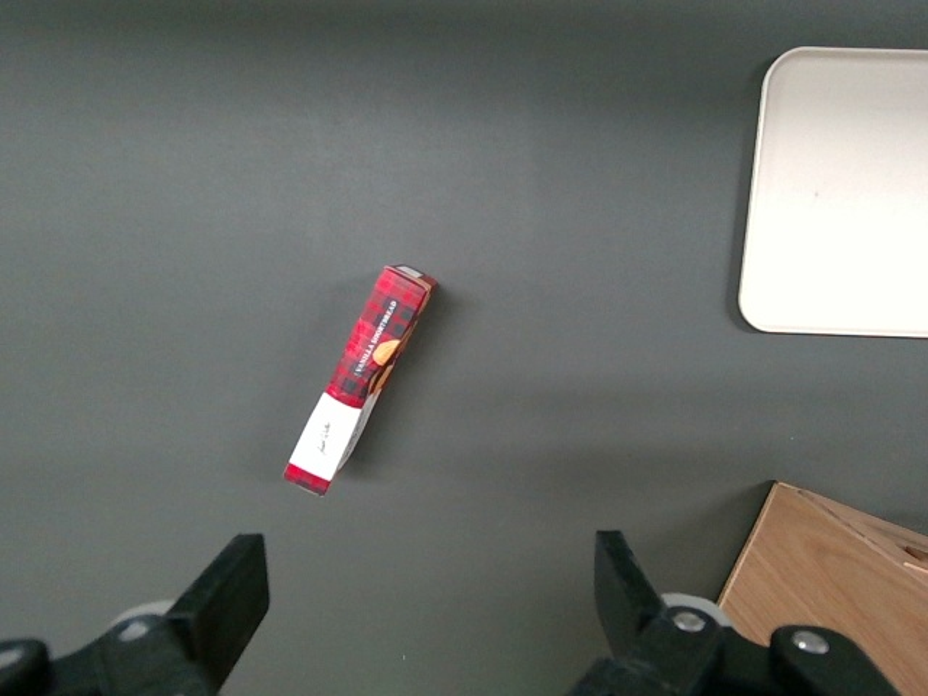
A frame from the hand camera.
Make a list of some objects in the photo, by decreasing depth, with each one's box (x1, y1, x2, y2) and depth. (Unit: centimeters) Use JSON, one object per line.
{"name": "white tray", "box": [740, 48, 928, 338], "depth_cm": 55.9}
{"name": "wooden block", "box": [719, 483, 928, 696], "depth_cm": 50.4}
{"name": "red shortbread box", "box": [284, 265, 436, 496], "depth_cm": 47.6}

